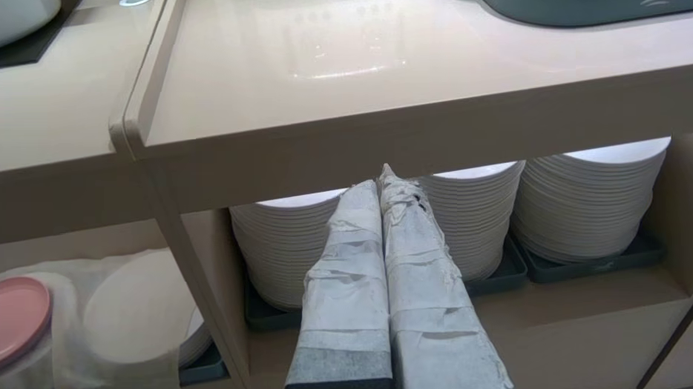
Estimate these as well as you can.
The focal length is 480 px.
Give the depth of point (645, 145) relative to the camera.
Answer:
approx. 30.2 in
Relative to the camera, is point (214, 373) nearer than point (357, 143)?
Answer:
no
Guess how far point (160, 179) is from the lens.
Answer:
approx. 19.9 in
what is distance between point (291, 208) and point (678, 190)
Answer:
approx. 26.8 in
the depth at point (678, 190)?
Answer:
approx. 32.9 in
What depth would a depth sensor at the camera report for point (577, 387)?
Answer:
approx. 41.1 in
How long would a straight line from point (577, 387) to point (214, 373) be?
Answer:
approx. 31.5 in
